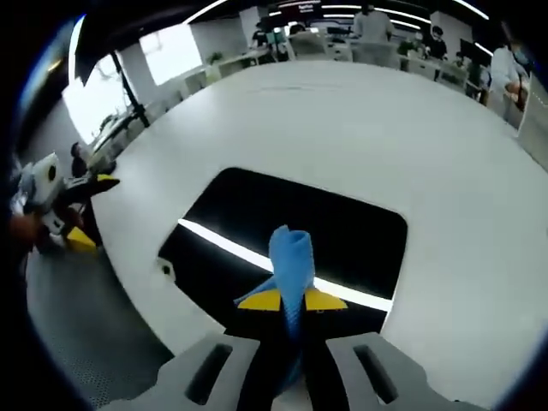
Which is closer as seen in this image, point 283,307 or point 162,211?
point 283,307

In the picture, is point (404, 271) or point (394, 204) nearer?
point (404, 271)

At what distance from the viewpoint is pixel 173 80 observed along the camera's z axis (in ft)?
10.18

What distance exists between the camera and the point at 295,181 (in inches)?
8.12

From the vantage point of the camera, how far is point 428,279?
114 millimetres

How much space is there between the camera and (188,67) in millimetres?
3215

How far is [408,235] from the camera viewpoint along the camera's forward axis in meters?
0.14

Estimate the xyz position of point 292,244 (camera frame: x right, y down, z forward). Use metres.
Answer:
(0.007, 0.023, 0.118)

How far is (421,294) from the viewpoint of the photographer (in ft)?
0.36

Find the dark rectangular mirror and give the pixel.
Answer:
(342,224)

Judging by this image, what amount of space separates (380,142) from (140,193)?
0.42m

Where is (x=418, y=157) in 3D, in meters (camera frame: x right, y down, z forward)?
(0.196, -0.074, 0.199)

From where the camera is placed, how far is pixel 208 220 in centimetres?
18.7

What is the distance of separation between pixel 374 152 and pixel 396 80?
0.57m

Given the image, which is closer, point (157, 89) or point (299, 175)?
point (299, 175)

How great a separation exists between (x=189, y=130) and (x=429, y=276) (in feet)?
1.69

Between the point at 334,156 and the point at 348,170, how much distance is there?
3.2 centimetres

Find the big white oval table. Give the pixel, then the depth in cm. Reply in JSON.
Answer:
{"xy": [368, 128], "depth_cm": 25.3}

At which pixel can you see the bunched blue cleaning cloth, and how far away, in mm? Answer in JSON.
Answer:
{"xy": [289, 257], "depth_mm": 112}

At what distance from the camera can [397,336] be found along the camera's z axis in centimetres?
9.4
